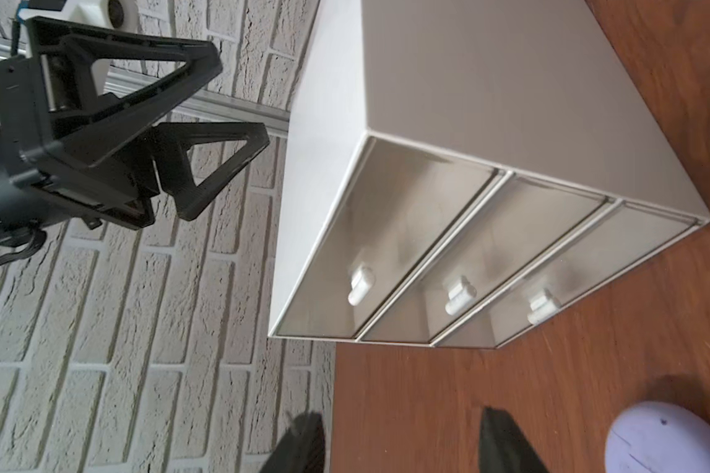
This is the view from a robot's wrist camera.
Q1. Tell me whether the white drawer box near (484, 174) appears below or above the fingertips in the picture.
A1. above

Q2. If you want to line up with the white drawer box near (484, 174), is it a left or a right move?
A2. right

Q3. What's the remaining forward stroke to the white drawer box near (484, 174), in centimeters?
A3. 5.7 cm

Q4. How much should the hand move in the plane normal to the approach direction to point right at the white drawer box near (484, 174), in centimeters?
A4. 2.4 cm right, then 3.6 cm up

